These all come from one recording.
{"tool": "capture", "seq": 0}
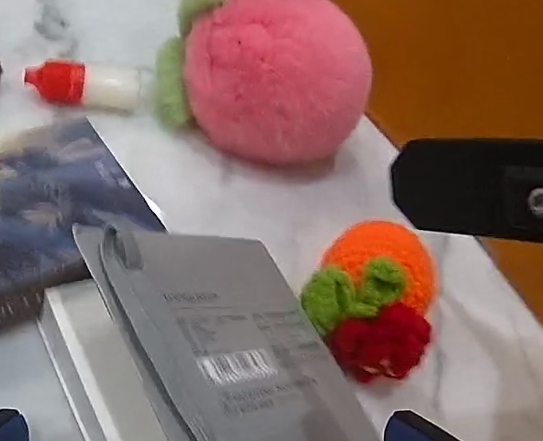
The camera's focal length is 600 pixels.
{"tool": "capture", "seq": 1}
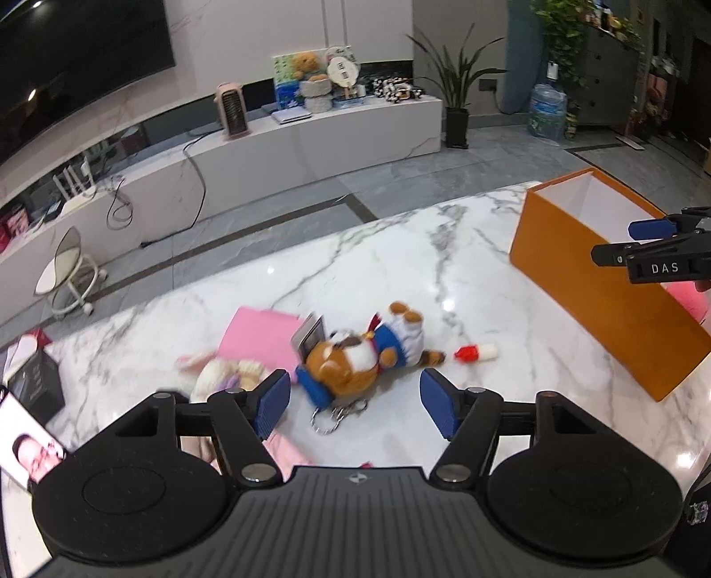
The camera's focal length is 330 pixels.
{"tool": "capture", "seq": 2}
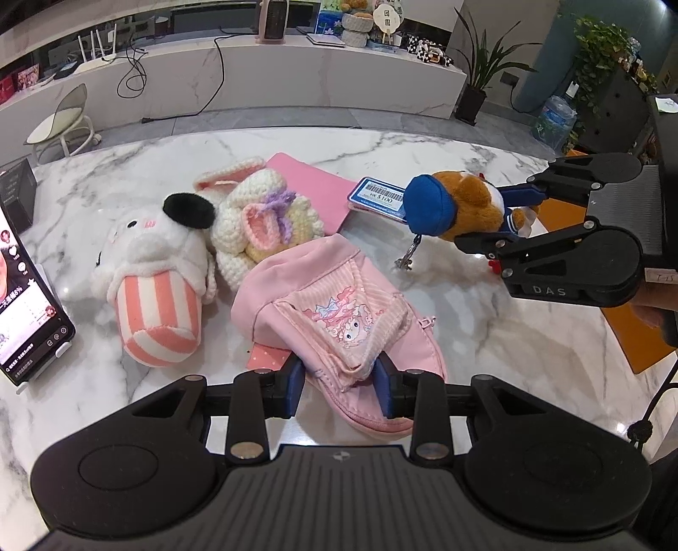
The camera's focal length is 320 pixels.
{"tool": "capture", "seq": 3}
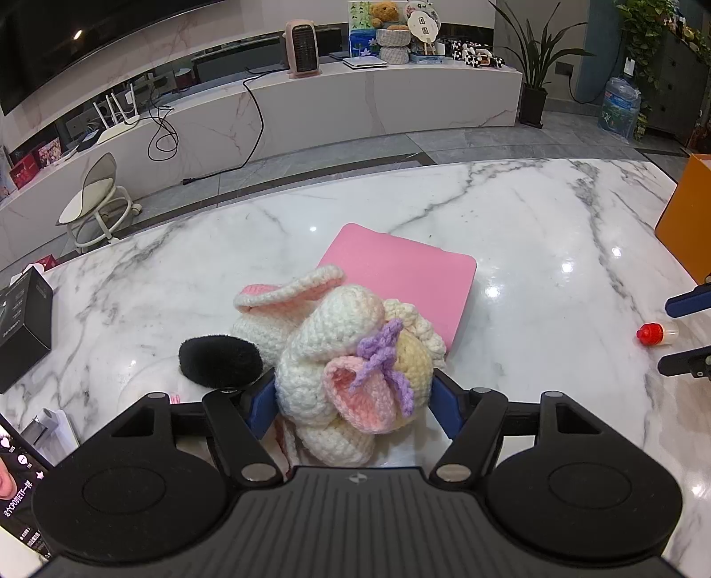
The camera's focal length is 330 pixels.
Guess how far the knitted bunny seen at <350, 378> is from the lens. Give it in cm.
~11.5 cm

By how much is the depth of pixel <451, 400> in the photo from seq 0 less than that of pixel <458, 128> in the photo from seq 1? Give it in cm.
140.0 cm

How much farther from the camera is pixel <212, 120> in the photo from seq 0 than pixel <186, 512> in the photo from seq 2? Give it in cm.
20.3 cm

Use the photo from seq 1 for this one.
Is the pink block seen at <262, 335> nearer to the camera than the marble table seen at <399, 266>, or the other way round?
the pink block

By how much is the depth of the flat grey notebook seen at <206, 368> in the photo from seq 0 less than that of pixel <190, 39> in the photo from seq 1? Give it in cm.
80.8 cm

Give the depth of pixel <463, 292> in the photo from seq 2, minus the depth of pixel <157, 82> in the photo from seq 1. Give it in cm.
-74.4 cm

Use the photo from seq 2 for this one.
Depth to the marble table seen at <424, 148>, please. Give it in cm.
~42.9 cm

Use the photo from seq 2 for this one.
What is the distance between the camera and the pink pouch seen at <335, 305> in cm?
~15.9 cm

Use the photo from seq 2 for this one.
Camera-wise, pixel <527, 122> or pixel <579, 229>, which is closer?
pixel <579, 229>

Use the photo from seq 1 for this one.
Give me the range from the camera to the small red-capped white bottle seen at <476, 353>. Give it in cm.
~32.5 cm

